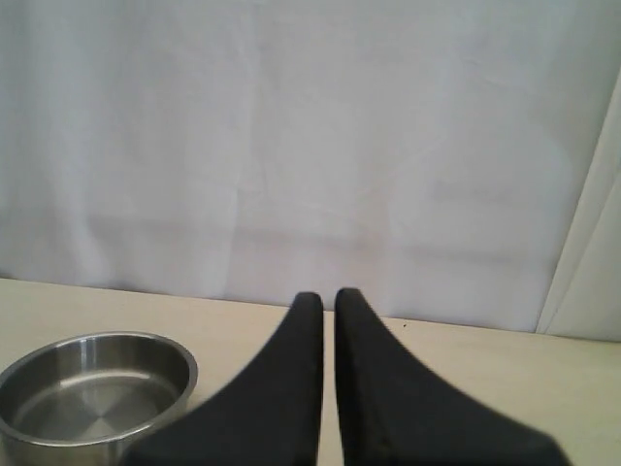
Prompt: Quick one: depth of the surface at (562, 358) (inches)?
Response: 25.5 inches.

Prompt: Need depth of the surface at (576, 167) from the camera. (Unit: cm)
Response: 64.4 centimetres.

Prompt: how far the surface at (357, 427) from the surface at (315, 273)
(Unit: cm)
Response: 63.8 centimetres.

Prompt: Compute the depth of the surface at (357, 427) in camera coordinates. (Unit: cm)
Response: 7.6 centimetres.

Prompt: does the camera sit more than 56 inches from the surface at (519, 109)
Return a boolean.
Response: False

